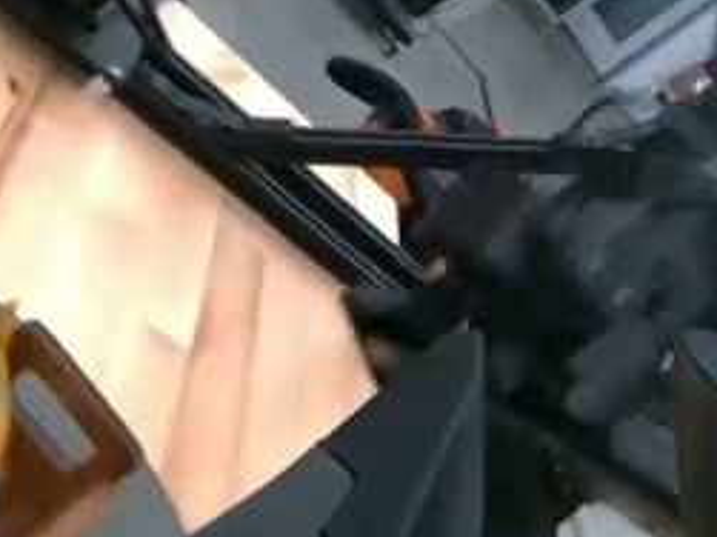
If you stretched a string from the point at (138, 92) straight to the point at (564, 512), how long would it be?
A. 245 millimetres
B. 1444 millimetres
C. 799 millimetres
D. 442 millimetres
D
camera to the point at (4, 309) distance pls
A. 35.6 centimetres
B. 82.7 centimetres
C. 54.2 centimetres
A
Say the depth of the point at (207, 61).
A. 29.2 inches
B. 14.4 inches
A
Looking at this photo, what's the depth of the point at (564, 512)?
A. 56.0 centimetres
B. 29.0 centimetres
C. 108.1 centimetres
B
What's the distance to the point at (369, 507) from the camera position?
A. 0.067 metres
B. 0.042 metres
A
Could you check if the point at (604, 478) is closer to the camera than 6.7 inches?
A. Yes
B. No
B
